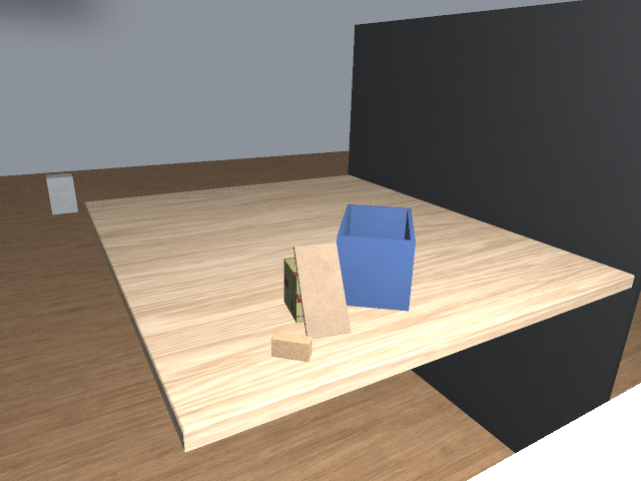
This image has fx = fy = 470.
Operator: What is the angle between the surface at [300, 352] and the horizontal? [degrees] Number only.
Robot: 90
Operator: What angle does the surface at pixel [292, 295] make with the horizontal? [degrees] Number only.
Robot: 90
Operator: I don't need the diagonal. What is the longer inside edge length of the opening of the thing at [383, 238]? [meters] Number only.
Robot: 0.186
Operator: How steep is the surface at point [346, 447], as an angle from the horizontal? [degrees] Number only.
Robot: 0
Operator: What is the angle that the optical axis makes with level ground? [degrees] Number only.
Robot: 20
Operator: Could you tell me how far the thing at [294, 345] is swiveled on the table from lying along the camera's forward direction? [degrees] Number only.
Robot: 78
